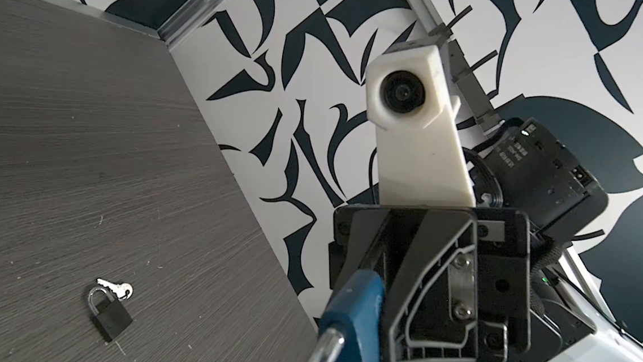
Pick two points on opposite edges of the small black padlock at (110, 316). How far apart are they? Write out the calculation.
Real span: about 5.2 cm
Endpoints: (90, 289), (121, 332)
Apparent span = sqrt((121 - 90)^2 + (332 - 289)^2) = 53 px
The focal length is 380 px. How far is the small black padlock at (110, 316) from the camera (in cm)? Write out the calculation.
Depth = focal length * real span / apparent span = 380 * 5.2 / 53 = 37.3 cm
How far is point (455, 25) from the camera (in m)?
0.65
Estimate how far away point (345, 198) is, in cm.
75.2
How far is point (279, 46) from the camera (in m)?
0.76
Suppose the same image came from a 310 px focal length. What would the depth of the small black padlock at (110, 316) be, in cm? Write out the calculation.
Depth = focal length * real span / apparent span = 310 * 5.2 / 53 = 30.4 cm
